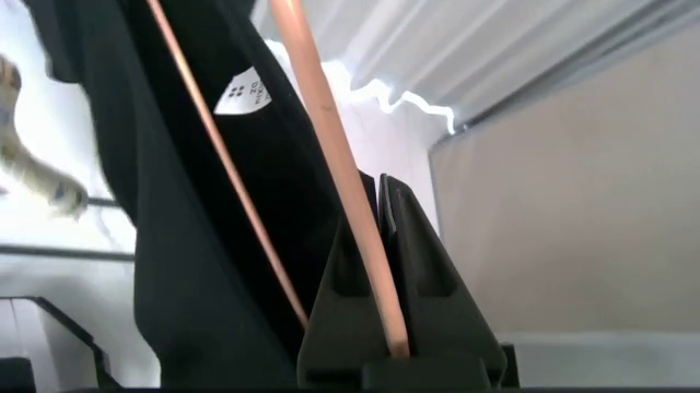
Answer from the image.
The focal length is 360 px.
Prompt: For this image, is the camera closer to point (350, 100) or not, when compared with point (115, 275)?
Response: No.

Prompt: What distance is point (631, 311) from the camera at (mm)? Roughly is fine.
Response: 904 millimeters.

Prompt: Quick one: depth of point (590, 143) (mm)? Roughly is fine.
Response: 1072 millimeters.

Prompt: Which one is closer to the lens, point (105, 309) or point (496, 78), in this image?
Response: Point (105, 309).

Prompt: how far point (631, 311) from point (496, 78)
[mm] Roughly is fine.
Response: 979 millimeters.

Prompt: Tell me how far into the scene point (596, 292) sits, measured from the camera. [mm] Roughly is fine.
Response: 981 millimeters.

Prompt: How far is point (596, 292) from point (105, 309) (mm)? Roughly is fine.
Response: 1324 millimeters.

